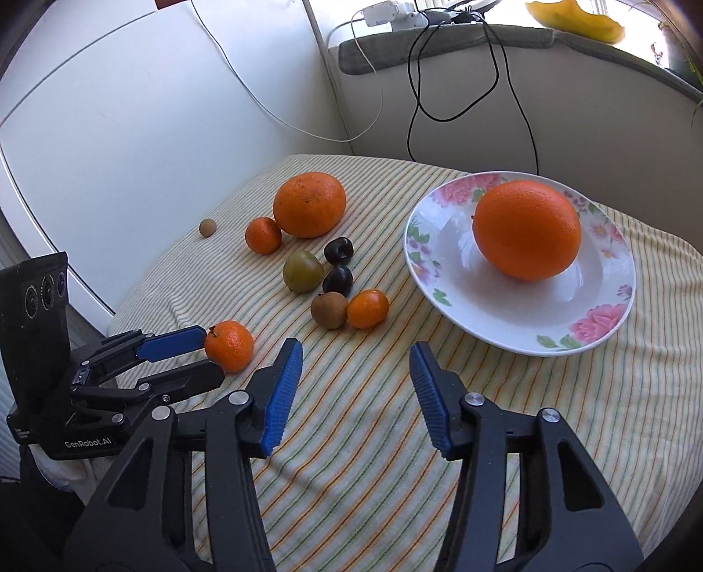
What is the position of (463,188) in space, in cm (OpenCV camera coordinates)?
(9.4, -7.7, 20.9)

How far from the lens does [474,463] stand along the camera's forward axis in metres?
0.050

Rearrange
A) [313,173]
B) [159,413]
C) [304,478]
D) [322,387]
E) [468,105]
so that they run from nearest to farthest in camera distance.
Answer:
[159,413] < [304,478] < [322,387] < [313,173] < [468,105]

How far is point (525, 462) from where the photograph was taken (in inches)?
2.25

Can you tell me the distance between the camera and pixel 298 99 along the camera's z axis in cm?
44.5

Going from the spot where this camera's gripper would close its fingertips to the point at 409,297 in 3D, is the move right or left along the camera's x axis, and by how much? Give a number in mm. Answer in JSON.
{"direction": "right", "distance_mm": 38}

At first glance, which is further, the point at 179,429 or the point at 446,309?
the point at 446,309

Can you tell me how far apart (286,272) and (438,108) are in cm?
40.6

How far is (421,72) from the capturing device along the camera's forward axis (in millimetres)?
355

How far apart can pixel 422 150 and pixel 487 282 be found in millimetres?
412

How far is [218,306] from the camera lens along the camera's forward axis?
0.749 feet

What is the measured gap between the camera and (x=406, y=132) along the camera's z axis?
475 mm

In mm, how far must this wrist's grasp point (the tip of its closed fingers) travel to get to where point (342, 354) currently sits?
39

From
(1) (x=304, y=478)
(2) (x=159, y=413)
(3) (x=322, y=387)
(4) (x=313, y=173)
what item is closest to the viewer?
(2) (x=159, y=413)

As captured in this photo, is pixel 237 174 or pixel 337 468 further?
pixel 237 174

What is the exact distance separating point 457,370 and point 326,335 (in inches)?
3.48

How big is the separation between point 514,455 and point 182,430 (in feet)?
0.472

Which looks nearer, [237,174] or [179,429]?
[179,429]

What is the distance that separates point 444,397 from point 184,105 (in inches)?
18.51

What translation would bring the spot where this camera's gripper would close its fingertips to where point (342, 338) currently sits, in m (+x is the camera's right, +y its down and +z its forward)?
(-0.008, 0.003, 0.046)

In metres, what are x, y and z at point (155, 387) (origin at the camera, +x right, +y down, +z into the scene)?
(-0.106, 0.058, 0.108)

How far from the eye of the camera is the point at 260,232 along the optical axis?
253mm

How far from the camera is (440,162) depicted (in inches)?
18.89

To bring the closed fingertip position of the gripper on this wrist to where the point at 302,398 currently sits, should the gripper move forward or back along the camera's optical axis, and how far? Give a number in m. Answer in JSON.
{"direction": "forward", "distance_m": 0.022}

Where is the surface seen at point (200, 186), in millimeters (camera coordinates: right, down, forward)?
(-248, -149, 370)

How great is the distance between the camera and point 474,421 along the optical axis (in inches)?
2.61

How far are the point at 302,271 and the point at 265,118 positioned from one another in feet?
1.223
